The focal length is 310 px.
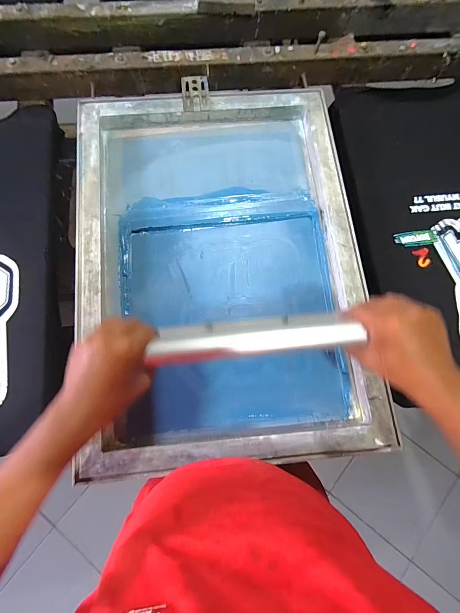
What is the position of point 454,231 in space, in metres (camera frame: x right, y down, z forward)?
(0.414, -0.136, 0.608)

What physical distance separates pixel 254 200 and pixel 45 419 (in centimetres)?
49.1

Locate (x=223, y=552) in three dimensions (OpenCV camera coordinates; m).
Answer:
(-0.006, 0.214, 0.256)

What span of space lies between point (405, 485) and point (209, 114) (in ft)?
5.303

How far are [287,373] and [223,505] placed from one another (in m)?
0.235

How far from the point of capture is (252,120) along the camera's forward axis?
64.4 cm

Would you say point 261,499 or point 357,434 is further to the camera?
point 357,434

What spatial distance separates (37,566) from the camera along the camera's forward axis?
110.5 centimetres

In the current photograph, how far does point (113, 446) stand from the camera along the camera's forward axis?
449mm

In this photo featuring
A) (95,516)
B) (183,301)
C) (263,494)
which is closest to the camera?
(263,494)

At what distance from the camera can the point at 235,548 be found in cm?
25.9

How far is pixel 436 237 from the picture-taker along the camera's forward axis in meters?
0.601

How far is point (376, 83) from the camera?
28.64 inches

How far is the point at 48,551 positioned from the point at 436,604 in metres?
1.479

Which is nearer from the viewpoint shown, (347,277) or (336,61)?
(347,277)

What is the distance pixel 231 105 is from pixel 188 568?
0.711m

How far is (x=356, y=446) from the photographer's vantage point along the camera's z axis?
1.496 feet

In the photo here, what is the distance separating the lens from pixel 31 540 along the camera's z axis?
3.617 feet

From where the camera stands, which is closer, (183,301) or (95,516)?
(183,301)

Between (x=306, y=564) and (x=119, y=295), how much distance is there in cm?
44.0

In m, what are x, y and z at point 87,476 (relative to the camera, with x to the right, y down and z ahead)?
(-0.204, 0.243, 0.416)

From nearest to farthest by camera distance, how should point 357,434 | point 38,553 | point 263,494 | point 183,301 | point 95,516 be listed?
point 263,494
point 357,434
point 183,301
point 38,553
point 95,516

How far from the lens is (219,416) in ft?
1.555
